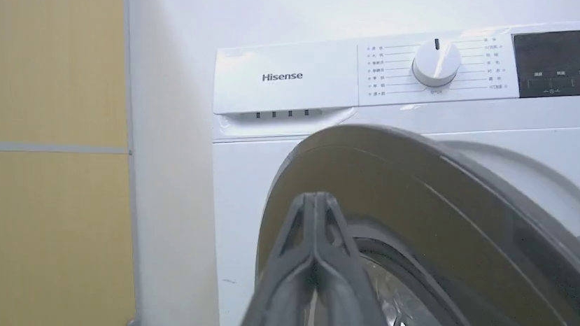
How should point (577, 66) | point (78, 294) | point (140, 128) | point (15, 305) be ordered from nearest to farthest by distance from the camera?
point (577, 66) < point (15, 305) < point (78, 294) < point (140, 128)

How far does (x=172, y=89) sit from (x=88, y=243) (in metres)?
0.495

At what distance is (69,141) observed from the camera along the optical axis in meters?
0.923

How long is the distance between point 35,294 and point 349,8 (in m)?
1.056

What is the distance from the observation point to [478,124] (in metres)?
0.410

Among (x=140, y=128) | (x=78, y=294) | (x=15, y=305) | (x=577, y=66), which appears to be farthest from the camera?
(x=140, y=128)

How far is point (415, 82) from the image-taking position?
0.435 meters

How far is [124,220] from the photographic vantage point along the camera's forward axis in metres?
1.078

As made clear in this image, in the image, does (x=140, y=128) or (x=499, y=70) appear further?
(x=140, y=128)

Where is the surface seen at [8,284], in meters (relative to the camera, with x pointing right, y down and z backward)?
(-0.614, 0.265, -0.762)

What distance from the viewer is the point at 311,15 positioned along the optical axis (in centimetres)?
97.4

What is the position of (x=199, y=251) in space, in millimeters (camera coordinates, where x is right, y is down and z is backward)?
(-280, 274, -1069)

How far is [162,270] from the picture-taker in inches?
43.28

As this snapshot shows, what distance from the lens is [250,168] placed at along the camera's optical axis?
1.568 feet

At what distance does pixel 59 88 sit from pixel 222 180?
2.196 feet

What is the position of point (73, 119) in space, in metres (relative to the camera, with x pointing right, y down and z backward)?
(-0.562, -0.111, -0.933)

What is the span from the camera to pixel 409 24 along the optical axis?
0.893 m

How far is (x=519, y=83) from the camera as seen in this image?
1.322 ft

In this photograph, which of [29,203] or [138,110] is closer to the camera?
[29,203]

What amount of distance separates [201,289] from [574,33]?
1083 mm

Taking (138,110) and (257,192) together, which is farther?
(138,110)

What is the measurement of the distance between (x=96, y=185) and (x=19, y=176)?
20.9 centimetres

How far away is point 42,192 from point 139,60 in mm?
482
